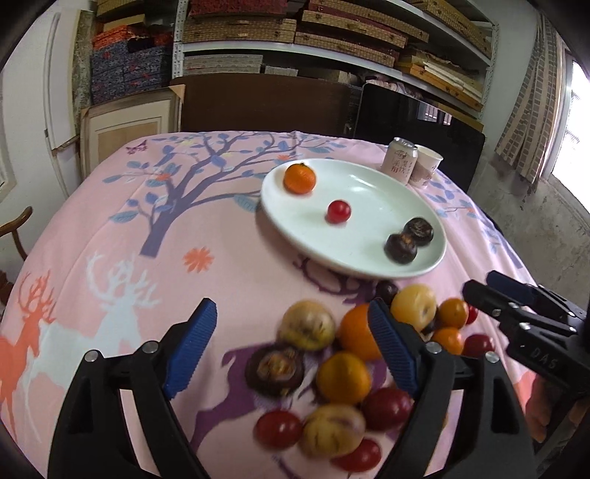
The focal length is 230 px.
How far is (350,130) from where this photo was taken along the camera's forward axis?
1.07 meters

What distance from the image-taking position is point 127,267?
0.20 m

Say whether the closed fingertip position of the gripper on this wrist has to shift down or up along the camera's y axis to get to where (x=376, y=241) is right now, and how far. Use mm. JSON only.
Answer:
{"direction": "up", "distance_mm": 36}

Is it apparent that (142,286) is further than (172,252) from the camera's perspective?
No

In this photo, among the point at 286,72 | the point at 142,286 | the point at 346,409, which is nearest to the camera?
the point at 346,409

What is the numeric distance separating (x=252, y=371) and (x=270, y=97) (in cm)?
111.7

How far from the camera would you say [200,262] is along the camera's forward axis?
21.9 centimetres

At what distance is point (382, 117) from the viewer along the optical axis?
950 millimetres

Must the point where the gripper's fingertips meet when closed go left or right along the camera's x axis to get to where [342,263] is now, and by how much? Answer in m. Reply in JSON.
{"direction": "right", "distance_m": 0.045}

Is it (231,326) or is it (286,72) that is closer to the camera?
(231,326)

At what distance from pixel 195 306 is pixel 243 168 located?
10.44 inches

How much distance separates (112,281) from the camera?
176 mm

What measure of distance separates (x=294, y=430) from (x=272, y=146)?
48.3cm

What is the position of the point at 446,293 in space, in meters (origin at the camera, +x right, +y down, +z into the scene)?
(0.195, 0.064, 0.231)

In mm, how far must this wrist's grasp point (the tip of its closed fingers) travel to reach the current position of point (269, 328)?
65

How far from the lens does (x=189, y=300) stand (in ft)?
0.61

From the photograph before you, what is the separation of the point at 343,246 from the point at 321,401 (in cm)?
16.8

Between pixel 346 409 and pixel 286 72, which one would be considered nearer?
pixel 346 409

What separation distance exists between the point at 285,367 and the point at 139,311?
139 mm

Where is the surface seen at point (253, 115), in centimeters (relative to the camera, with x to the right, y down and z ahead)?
(-18.6, -61.7, 96.9)

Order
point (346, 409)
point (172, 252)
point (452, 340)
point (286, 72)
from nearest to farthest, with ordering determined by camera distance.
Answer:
point (346, 409) < point (452, 340) < point (172, 252) < point (286, 72)

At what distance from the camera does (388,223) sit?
30.9 centimetres

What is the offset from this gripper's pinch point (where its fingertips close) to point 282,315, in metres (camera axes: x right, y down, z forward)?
(-0.008, 0.029, 0.061)

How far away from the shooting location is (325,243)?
256 millimetres

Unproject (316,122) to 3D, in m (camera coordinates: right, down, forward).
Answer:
(0.125, -0.609, 1.029)

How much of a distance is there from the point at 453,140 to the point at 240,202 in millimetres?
1400

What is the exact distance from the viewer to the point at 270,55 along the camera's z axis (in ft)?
2.87
